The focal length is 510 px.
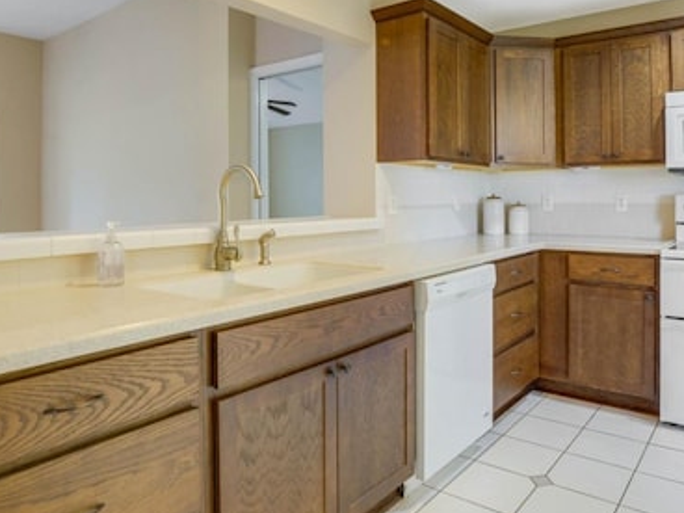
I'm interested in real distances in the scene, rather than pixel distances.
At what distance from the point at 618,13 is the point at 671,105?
2.75ft

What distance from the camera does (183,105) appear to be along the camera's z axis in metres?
3.72

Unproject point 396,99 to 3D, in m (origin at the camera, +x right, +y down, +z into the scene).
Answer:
(0.29, -0.83, 2.62)

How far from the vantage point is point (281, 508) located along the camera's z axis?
5.01 ft

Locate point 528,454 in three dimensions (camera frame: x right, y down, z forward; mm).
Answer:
(859, 891, 2384)

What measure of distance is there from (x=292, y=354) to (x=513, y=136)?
228 centimetres

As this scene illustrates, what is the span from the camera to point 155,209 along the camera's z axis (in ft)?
13.0

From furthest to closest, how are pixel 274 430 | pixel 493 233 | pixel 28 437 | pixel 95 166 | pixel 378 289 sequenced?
pixel 95 166 → pixel 493 233 → pixel 378 289 → pixel 274 430 → pixel 28 437

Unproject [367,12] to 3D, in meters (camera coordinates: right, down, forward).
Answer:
(0.14, -1.30, 2.62)

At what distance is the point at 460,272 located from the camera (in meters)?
2.21

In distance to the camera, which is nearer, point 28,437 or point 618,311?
point 28,437

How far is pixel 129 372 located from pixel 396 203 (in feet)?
6.54

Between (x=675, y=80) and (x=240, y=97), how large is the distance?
8.90ft

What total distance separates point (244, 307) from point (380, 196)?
5.15 ft

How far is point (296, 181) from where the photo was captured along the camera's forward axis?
20.3 feet

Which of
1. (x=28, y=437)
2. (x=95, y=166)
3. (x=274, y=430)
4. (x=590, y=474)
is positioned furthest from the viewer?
(x=95, y=166)

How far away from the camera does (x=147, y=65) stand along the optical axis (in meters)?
3.95

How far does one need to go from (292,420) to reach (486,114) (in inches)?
89.1

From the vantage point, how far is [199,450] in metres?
1.31

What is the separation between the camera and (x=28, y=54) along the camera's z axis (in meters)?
5.13

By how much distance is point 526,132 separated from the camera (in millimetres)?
3143

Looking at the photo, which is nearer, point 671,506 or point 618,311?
point 671,506

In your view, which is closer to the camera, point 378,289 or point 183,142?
point 378,289
